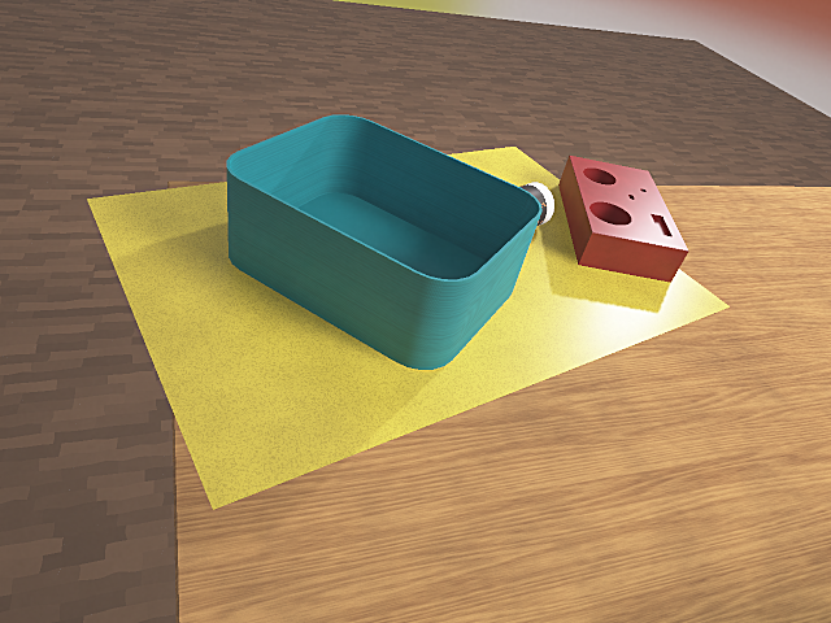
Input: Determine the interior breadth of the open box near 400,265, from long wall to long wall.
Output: 21 cm
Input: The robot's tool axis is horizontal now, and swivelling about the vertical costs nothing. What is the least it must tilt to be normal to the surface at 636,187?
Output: 89°
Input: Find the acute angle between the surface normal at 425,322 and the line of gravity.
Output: 90°
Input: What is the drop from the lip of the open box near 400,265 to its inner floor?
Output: 10 cm
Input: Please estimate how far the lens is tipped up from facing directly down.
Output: 50°
